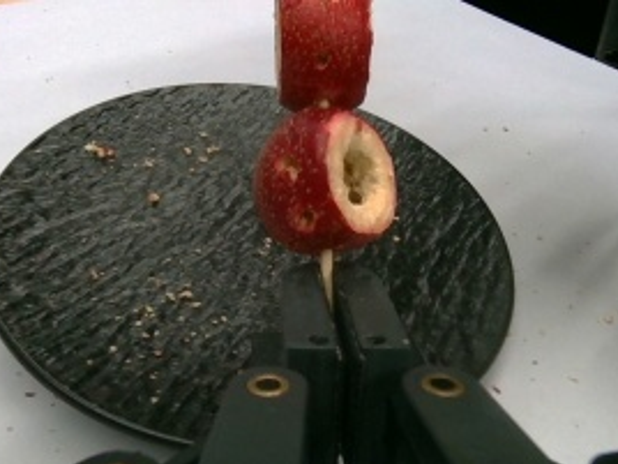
Picture-wise, is the black textured plate near (130,287) up or down from the red fruit near (323,171)?
Answer: Down
With the red fruit near (323,171) as the reference, is the black textured plate near (130,287) to its left or right in the image?
Answer: Left
Does the red fruit near (323,171) come in narrower than 4cm?
Answer: Yes
Thinking about the black textured plate near (130,287), would the red fruit near (323,171) need to go farther away from the camera or closer to the camera to end up in the same spot?
Answer: Farther
